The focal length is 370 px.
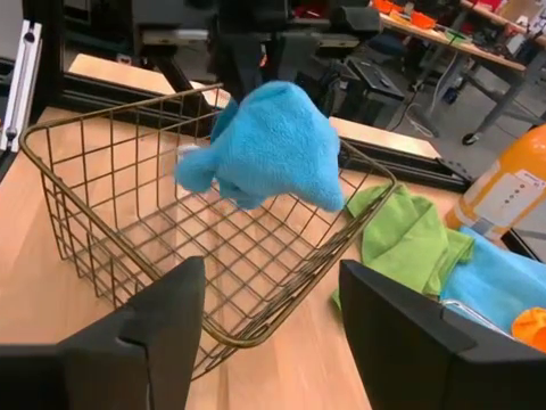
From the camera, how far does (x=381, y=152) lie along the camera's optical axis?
2.226 feet

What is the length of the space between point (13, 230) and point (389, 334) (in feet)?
1.169

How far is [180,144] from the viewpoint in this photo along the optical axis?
0.507 m

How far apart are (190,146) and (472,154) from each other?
132.31 inches

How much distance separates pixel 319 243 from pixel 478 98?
4.978m

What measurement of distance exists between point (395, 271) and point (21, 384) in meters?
0.428

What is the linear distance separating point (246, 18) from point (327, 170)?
0.392 feet

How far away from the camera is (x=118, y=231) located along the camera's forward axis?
36.1 centimetres

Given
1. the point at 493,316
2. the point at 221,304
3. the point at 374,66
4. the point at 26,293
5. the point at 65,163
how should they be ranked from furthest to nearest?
1. the point at 374,66
2. the point at 493,316
3. the point at 65,163
4. the point at 221,304
5. the point at 26,293

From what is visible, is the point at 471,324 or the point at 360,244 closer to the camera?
the point at 471,324

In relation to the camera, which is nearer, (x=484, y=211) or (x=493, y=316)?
(x=493, y=316)

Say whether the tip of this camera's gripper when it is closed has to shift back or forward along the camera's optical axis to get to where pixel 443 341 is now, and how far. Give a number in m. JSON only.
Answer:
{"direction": "back", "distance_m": 0.045}

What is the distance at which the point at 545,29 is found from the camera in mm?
2960

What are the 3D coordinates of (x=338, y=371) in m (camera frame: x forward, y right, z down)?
(0.339, 0.058, 0.152)

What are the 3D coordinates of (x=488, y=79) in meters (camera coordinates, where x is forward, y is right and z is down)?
(3.815, 2.111, -1.241)

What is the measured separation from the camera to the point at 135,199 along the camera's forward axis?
399 mm

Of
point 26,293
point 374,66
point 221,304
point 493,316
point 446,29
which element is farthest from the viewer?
point 446,29

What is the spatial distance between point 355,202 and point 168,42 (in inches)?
13.39

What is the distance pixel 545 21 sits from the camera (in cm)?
294.7

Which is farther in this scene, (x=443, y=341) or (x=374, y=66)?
(x=374, y=66)

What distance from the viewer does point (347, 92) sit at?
2.194m

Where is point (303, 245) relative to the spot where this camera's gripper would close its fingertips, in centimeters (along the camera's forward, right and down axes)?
(33.8, 3.4, 2.9)

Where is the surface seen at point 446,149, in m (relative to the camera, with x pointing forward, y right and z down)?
(3.175, 1.422, -0.456)

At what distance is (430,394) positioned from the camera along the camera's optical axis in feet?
0.217

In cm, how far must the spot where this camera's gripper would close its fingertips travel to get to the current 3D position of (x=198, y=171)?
14.5

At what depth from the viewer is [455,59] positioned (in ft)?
10.771

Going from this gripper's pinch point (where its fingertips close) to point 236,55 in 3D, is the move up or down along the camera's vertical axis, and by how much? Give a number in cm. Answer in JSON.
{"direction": "up", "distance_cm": 12.3}
